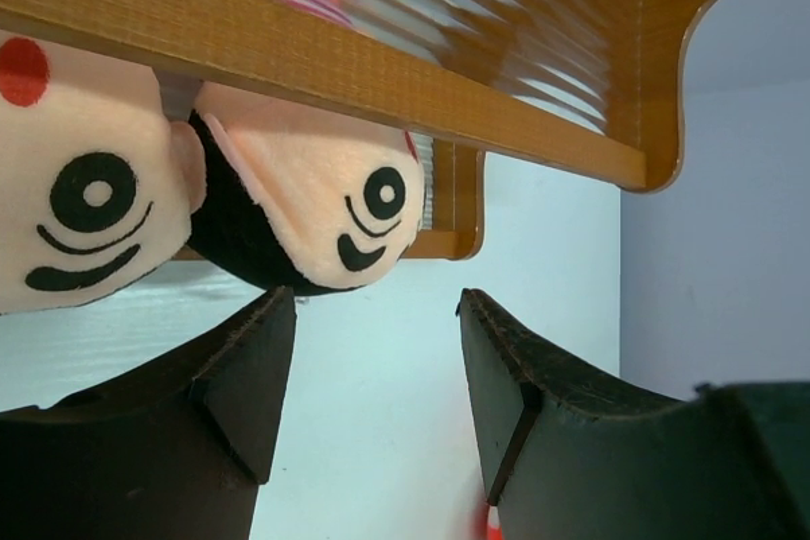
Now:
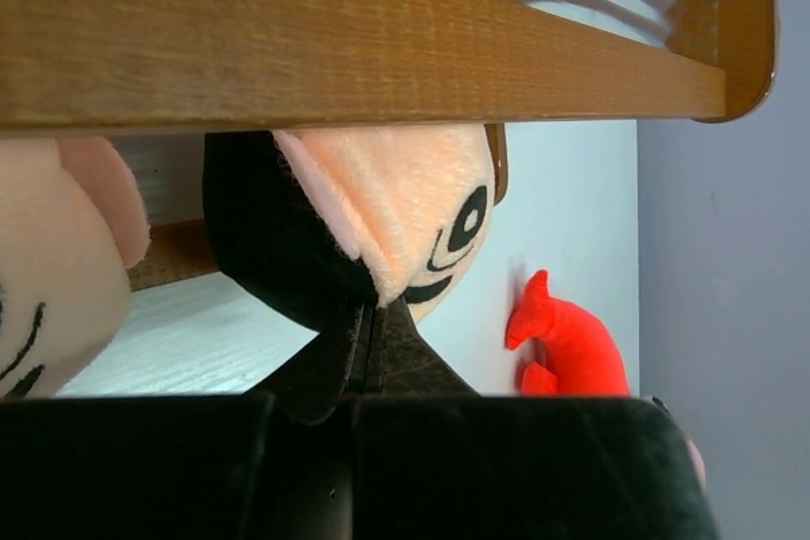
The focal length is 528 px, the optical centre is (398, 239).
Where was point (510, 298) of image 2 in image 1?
hidden
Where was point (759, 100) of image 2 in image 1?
[670, 177]
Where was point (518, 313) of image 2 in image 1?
hidden
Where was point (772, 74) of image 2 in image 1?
[678, 160]
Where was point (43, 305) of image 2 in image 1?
[152, 203]
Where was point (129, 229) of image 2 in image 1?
[200, 182]
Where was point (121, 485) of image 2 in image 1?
on the gripper
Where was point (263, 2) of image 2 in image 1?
[300, 40]
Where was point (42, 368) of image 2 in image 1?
[139, 247]
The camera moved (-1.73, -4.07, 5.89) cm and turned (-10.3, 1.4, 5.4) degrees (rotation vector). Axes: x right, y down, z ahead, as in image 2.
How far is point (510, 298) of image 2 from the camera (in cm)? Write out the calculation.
Same point in image 1: hidden, so can't triangulate
Depth by eye ≈ 40.8 cm
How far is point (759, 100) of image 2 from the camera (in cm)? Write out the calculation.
Same point in image 1: (670, 177)
Lens distortion: small
Corrected for the turn = (670, 177) rotated by (10.3, -1.4, -5.4) degrees = (653, 53)
Parallax in x = 653 - 759 = -106 px
Pixels from centre = 653 - 398 = 255 px
Depth = (focal length · move right - pixels from centre · move ahead) / parallax = (528 · (-1.73) - 255 · 5.89) / (-106) = (-913.44 - 1501.95) / (-106) = -2415.39 / (-106) = 22.8 cm
